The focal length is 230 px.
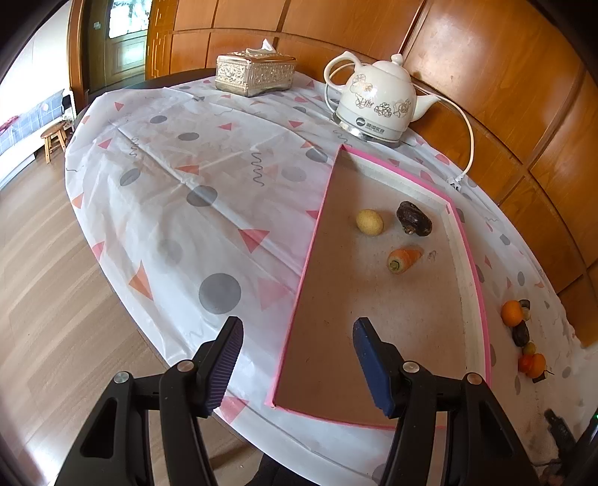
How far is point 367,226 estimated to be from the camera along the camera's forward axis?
205 millimetres

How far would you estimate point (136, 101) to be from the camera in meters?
0.308

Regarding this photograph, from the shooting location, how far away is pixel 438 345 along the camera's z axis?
168mm

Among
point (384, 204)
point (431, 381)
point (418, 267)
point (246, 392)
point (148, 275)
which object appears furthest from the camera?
point (384, 204)

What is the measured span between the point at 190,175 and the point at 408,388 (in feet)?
0.818

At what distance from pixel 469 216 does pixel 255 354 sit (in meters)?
0.402

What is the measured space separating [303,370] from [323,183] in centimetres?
20.3

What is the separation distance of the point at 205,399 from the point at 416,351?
6.52 inches

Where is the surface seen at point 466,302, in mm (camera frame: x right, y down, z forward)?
(184, 46, 197)

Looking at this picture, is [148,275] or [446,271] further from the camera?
[446,271]

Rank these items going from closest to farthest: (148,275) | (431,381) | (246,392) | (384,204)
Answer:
(431,381)
(246,392)
(148,275)
(384,204)

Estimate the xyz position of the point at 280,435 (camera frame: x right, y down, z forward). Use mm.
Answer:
(-11, 123, 127)

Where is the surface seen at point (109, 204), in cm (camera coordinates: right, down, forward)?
(-20.1, -6.0, 17.9)

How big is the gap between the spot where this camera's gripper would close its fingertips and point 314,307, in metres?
0.034

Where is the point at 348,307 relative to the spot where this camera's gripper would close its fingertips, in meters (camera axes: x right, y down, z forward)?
(0.040, 0.001, 0.039)

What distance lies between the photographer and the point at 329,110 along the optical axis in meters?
0.426

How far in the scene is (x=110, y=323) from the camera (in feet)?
1.713

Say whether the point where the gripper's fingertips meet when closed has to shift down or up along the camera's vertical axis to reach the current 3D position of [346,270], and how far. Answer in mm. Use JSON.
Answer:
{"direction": "up", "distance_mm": 26}

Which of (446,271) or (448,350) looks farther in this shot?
(446,271)

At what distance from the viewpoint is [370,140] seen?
1.242 ft

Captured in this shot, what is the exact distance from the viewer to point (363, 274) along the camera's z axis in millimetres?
191

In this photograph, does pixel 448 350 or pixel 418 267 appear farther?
pixel 418 267

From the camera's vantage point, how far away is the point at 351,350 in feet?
0.492

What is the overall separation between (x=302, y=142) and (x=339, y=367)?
28.3cm

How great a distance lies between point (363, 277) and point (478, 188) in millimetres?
452

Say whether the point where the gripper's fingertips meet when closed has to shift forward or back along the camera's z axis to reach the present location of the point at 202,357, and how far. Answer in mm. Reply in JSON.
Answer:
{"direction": "back", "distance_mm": 52}

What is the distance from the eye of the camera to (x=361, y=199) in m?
0.251
